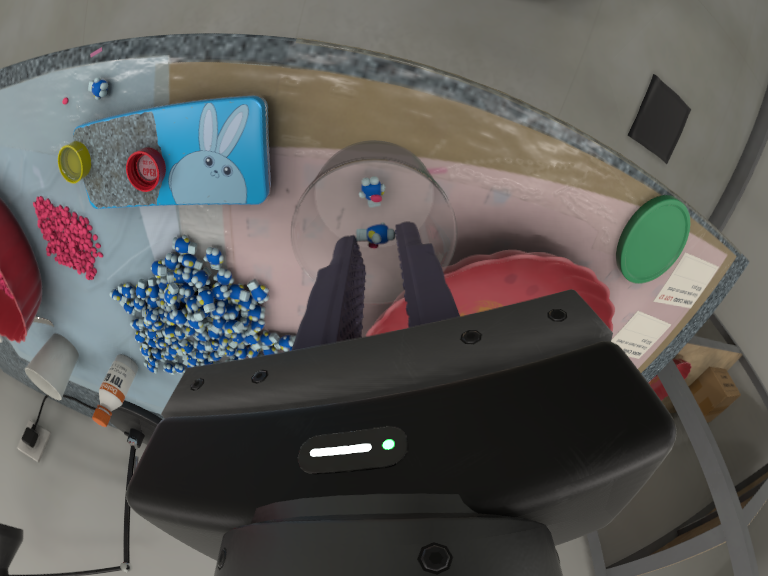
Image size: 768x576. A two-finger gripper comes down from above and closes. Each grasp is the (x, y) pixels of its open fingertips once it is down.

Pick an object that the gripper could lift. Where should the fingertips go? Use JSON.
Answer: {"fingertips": [[149, 91], [169, 210]]}

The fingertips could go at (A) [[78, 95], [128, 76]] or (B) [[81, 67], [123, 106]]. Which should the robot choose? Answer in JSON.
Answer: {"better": "A", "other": "blocked"}

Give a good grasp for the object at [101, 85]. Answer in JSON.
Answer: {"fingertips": [[83, 85], [121, 88]]}

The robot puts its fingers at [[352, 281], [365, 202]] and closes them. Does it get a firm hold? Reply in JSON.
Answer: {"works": false, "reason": "finger_hits_object"}

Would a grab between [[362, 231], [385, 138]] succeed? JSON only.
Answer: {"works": true}

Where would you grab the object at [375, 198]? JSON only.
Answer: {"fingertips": [[344, 180], [399, 194]]}

